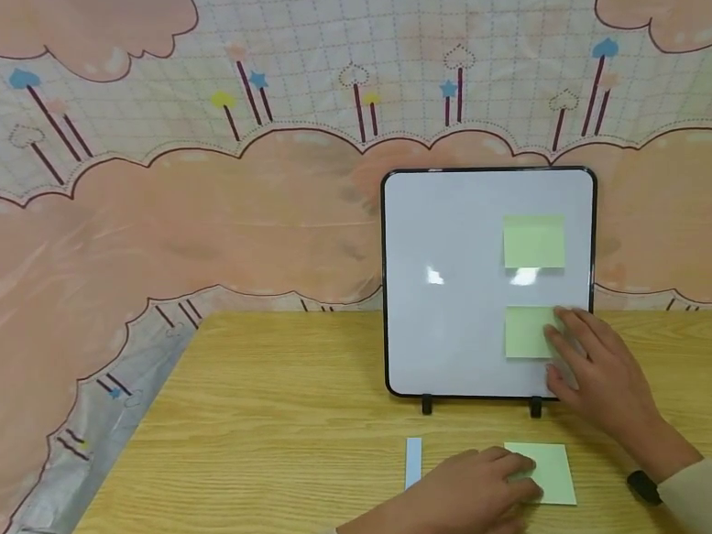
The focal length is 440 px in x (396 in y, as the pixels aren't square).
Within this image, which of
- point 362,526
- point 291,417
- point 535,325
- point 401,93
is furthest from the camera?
point 291,417

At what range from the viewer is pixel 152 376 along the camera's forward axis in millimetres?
791

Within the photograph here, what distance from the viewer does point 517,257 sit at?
549mm

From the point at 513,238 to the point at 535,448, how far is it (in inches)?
11.64

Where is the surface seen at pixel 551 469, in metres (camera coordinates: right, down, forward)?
(0.237, 0.271, 0.511)

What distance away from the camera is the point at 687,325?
64.6 centimetres

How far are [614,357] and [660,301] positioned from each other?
0.926 feet

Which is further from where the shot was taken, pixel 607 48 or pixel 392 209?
pixel 392 209

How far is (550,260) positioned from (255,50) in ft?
1.423

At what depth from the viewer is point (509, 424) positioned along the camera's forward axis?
576 millimetres

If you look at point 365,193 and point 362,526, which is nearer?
point 362,526

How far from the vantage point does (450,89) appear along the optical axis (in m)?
0.478

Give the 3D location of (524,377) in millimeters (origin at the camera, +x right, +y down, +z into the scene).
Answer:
(228, 166, 573)

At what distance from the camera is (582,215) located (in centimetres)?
52.9

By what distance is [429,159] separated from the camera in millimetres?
553

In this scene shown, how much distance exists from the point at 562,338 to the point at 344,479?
0.335 meters

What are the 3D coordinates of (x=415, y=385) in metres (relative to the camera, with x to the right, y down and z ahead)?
(0.084, 0.183, 0.611)

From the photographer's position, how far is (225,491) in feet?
1.894

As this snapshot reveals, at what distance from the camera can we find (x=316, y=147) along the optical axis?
549 millimetres

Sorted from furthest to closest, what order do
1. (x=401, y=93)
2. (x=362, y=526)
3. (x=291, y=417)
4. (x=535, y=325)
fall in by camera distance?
(x=291, y=417) → (x=535, y=325) → (x=401, y=93) → (x=362, y=526)

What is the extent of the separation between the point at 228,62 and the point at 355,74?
0.431 feet

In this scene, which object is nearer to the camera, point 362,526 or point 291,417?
point 362,526

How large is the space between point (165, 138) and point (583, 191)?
52.3 centimetres
